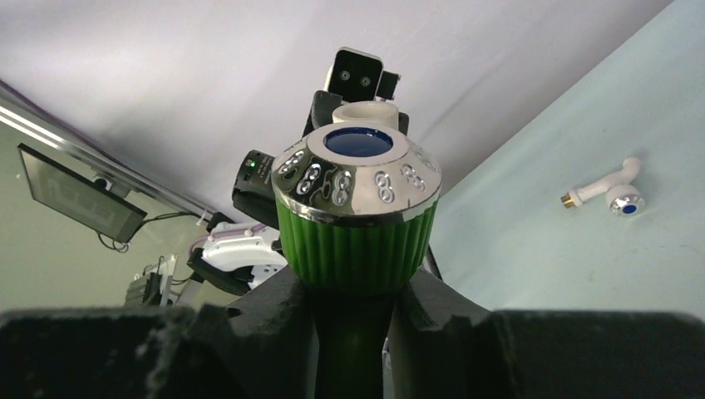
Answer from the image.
Prompt: Which has the larger distance to the camera, the spot at pixel (466, 153) or the spot at pixel (648, 318)?
Response: spot at pixel (466, 153)

Prompt: Find the distance between the spot at pixel (544, 172) and the camera. Give it in meters.
Response: 0.619

Prompt: Nearer to camera: the spot at pixel (177, 215), or the spot at pixel (169, 56)?
Response: spot at pixel (169, 56)

Prompt: How far is the spot at pixel (655, 21) located from the spot at pixel (177, 215)? Give it in meters.
Response: 0.994

Prompt: What depth would a depth sensor at the camera report for the spot at pixel (230, 118)? Give it in meters.
Response: 0.704

Prompt: distance from camera to the spot at pixel (655, 21)? Give it in meters.
Response: 0.610

Prompt: What is the Euclidean distance between the spot at pixel (544, 172) and the spot at pixel (648, 318)? Give it in meters.
Response: 0.662

